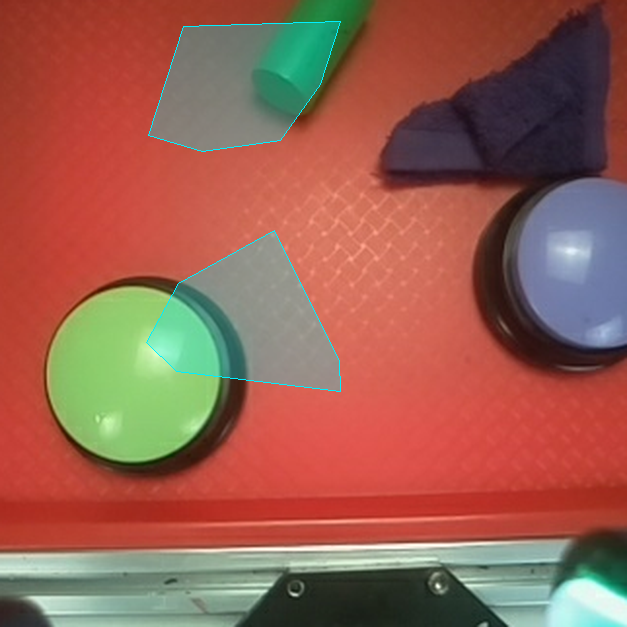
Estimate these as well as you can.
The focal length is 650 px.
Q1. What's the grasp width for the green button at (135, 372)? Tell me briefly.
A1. Roughly 7.1 cm.

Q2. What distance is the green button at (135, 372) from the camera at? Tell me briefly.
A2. About 24.9 cm.

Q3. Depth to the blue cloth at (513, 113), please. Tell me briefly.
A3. 26.6 cm or so.

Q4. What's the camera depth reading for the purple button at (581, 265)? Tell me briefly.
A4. Roughly 25.5 cm from the viewpoint.

